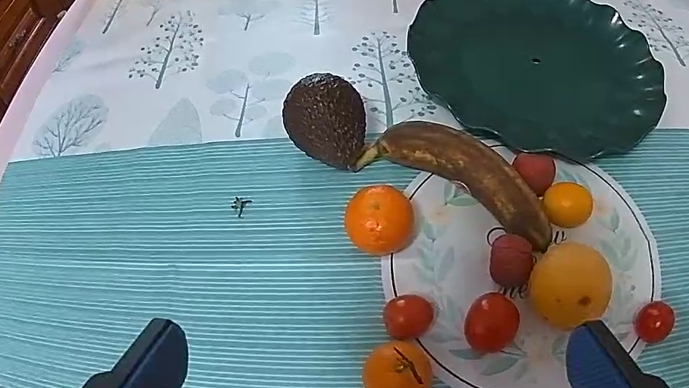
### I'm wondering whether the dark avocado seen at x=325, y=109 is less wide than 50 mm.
No

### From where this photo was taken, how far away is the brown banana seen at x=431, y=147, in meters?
The depth of the brown banana seen at x=431, y=147 is 0.328 m.

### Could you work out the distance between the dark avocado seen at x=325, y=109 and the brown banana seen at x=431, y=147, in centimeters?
Going straight from the dark avocado seen at x=325, y=109 to the brown banana seen at x=431, y=147 covers 7.9 cm.

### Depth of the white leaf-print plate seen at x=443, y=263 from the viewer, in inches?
Along the camera's viewing axis, the white leaf-print plate seen at x=443, y=263 is 12.3 in out.

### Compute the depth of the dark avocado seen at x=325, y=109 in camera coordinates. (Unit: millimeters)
In this image, the depth of the dark avocado seen at x=325, y=109 is roughly 320 mm.

